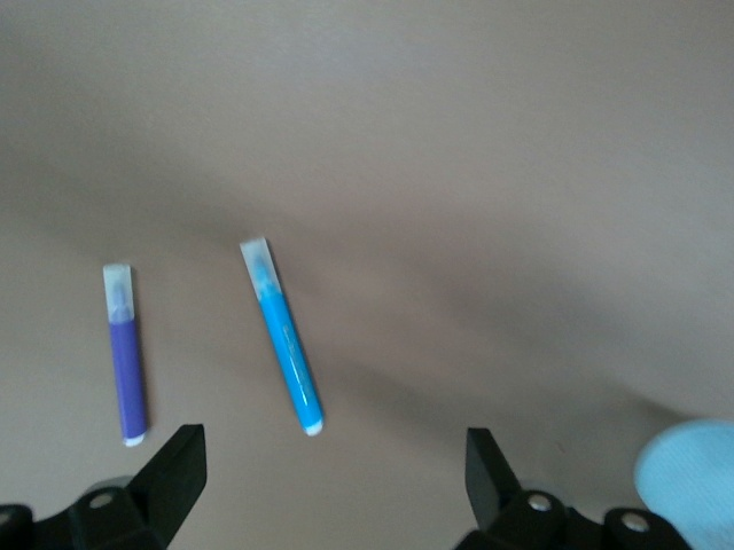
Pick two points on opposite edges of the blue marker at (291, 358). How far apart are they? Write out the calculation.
Physical span ~ 13.6 cm
Edge pixels: (252, 239), (317, 434)
Span in the image = sqrt((317 - 252)**2 + (434 - 239)**2) = 206 px
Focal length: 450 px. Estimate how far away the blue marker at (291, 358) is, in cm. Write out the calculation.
Depth = focal length * physical span / span in the image = 450 * 13.6 / 206 = 29.7 cm
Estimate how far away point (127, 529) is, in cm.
9.5
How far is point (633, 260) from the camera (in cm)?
24.7
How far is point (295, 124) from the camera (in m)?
0.244
